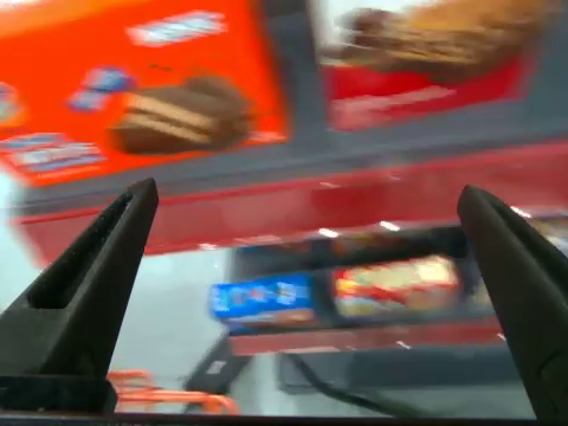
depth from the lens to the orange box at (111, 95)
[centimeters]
Approximately 18.8 cm
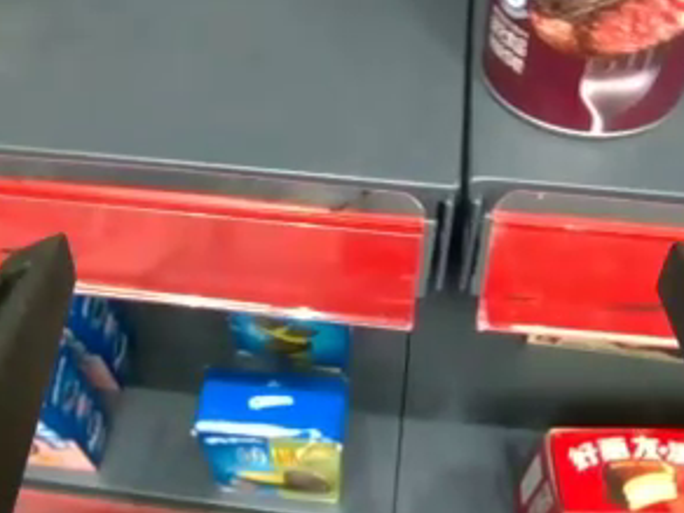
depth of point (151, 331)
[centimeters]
Approximately 66.7 cm
